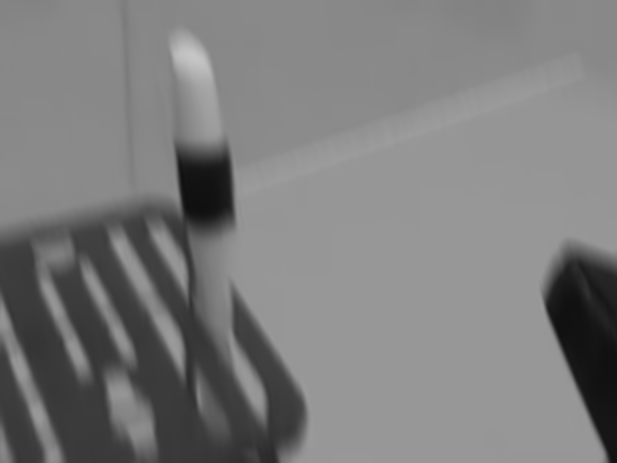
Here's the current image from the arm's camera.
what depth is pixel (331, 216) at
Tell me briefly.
I'd estimate 850 mm.

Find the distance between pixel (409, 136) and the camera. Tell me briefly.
About 979 mm.

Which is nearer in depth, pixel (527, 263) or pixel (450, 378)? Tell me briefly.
The closer one is pixel (450, 378).

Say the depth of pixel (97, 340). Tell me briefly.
It's 329 mm away.

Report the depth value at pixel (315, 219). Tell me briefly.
845 mm from the camera.

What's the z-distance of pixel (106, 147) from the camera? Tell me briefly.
Depth: 780 mm.

